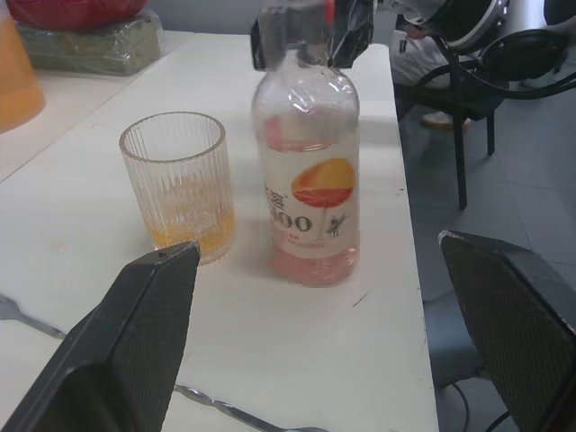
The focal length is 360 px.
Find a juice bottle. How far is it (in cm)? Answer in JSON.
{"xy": [304, 103], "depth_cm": 18.2}
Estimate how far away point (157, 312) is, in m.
0.071
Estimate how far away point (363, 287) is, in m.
0.254
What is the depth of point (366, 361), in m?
0.212
